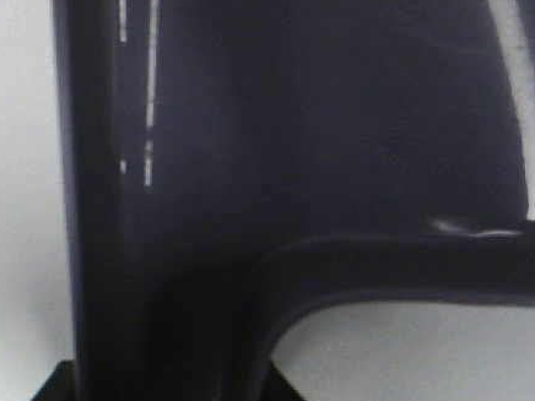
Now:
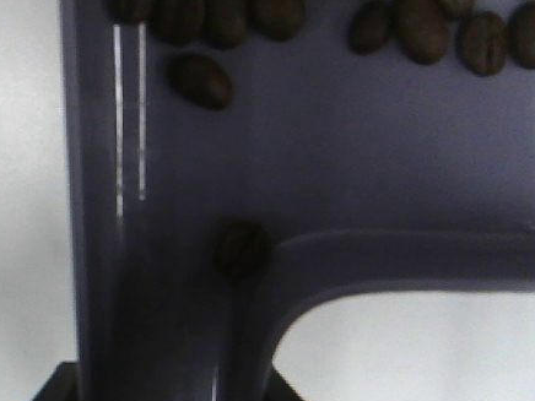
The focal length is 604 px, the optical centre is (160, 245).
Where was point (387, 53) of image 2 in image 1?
out of view
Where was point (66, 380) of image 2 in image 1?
on the gripper
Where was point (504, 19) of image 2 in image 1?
out of view
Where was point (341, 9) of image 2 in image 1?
out of view
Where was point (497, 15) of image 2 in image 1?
out of view
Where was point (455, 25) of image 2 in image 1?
out of view
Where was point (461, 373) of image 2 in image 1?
out of view
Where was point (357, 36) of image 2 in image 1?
out of view
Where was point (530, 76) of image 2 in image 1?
out of view
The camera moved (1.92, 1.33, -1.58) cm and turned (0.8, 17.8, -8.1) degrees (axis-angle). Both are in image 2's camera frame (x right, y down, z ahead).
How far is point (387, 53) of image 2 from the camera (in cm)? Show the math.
In image 1: out of view, so can't triangulate
Depth: about 11.8 cm
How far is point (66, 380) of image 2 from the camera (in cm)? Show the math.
In image 1: it moves with the camera, so can't triangulate
Depth: about 10.6 cm
